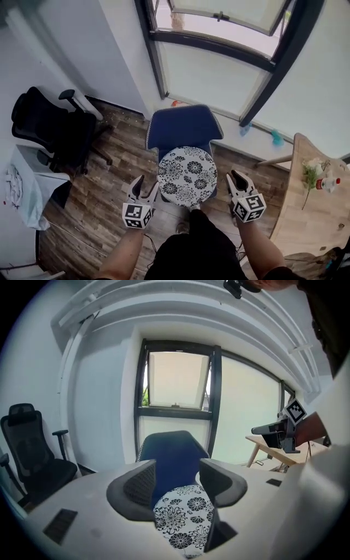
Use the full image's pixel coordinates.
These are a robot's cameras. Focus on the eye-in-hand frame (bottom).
The additional distance from the camera to point (206, 350), beyond point (156, 435), is 0.379 meters.
The picture puts point (143, 350) at a depth of 0.760 meters.
The straight-line distance between point (119, 459) and point (206, 350) is 1.517 meters.
From the lens, point (106, 446) is about 0.649 meters away.
Judging by eye, point (233, 448) is 1.056 meters from the camera.
From the lens, point (195, 428) is about 0.984 meters away.
The camera sees point (119, 459) at a depth of 0.667 meters.
